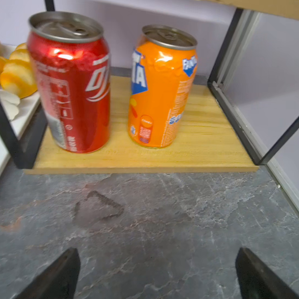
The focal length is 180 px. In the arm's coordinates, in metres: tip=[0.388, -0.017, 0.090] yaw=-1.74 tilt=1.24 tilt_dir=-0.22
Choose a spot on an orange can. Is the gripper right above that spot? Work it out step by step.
Orange can: pixel (162, 89)
Where the gripper would land: (141, 290)
Gap right in the image ≈ 0.004 m
Gap up in the image ≈ 0.131 m
Image right, in the arm's axes = (cos(yaw), sin(yaw)) = (cos(-1.74), sin(-1.74)) = (-0.168, -0.986)
Image up, in the arm's axes = (-sin(yaw), cos(yaw)) = (0.986, -0.168)
Move = gap right × image right + gap up × image up = 0.004 × (-0.168, -0.986) + 0.131 × (0.986, -0.168) = (0.128, -0.026) m
Goal = tip + move = (0.388, -0.017) + (0.128, -0.026) = (0.516, -0.043) m
Distance to move = √(0.128² + (-0.026)²) = 0.131 m
Lined up (within 0.02 m)? 0.131 ≥ 0.02, so no
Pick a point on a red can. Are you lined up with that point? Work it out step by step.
Red can: pixel (74, 86)
Where the gripper would land: (141, 290)
Gap right in the image ≈ -0.070 m
Gap up in the image ≈ 0.111 m
Image right, in the arm's axes = (cos(yaw), sin(yaw)) = (cos(-1.74), sin(-1.74)) = (-0.168, -0.986)
Image up, in the arm's axes = (-sin(yaw), cos(yaw)) = (0.986, -0.168)
Move = gap right × image right + gap up × image up = -0.070 × (-0.168, -0.986) + 0.111 × (0.986, -0.168) = (0.121, 0.050) m
Goal = tip + move = (0.388, -0.017) + (0.121, 0.050) = (0.509, 0.033) m
Distance to move = √(0.121² + 0.050²) = 0.131 m
Lined up (within 0.02 m)? 0.131 ≥ 0.02, so no
